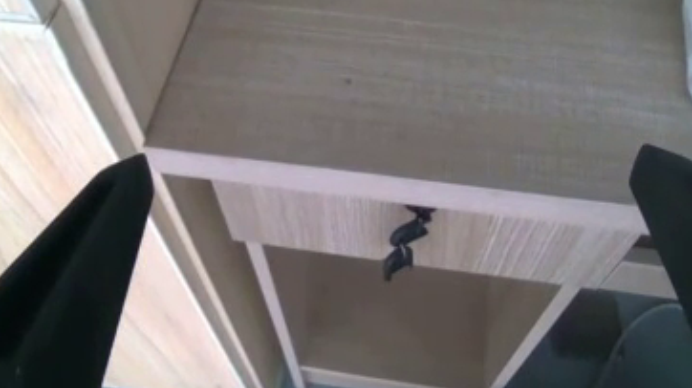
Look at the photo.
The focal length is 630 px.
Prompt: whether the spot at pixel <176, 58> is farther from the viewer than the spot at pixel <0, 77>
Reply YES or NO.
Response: YES

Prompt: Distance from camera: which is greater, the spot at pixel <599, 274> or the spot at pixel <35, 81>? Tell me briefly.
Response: the spot at pixel <599, 274>

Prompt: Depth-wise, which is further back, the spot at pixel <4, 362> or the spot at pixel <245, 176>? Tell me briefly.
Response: Probably the spot at pixel <245, 176>.

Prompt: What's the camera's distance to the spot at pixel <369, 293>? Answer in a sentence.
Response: The camera is 92.6 centimeters from the spot at pixel <369, 293>.

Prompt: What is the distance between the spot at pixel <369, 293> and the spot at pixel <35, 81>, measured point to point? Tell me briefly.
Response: Just about 67.7 centimeters.

